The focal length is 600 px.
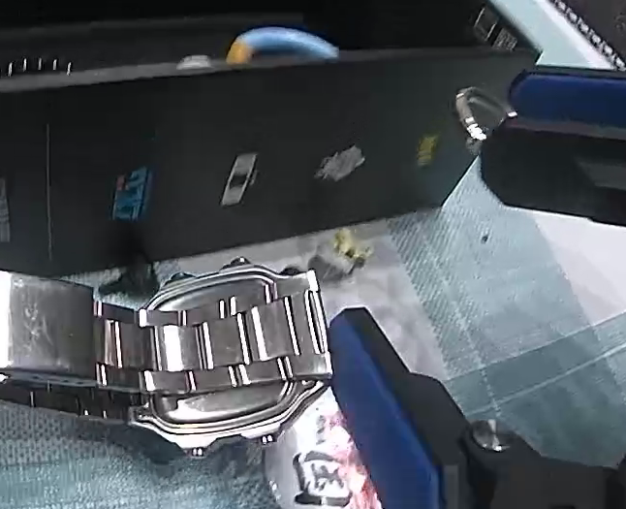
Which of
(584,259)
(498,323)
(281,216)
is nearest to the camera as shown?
(281,216)

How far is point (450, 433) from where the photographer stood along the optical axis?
8.7cm

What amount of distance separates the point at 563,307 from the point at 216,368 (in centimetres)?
15.1

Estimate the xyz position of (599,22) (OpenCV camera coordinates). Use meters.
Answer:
(0.362, -0.250, 0.622)

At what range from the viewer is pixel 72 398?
11.5cm

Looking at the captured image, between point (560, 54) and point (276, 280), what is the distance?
295 millimetres

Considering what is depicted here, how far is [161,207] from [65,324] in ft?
0.176

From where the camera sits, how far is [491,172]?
121mm

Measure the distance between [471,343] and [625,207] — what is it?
9.7 centimetres

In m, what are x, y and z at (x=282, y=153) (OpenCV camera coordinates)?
(-0.007, -0.025, 0.149)

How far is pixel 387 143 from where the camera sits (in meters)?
0.167

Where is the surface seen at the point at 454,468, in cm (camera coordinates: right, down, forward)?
(2.2, 3.1, 8.1)

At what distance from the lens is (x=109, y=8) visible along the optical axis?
0.211 meters

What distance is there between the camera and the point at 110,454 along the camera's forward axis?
13.5 cm

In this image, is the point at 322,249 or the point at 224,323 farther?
the point at 322,249

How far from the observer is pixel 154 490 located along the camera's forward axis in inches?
5.27

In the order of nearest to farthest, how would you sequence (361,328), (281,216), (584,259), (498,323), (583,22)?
(361,328) → (281,216) → (498,323) → (584,259) → (583,22)

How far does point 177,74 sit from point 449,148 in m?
0.104

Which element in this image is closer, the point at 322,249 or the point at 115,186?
the point at 115,186

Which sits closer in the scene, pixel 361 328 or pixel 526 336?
pixel 361 328

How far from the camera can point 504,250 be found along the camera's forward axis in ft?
0.724

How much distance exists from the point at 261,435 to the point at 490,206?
0.147 meters

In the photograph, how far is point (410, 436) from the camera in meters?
0.088
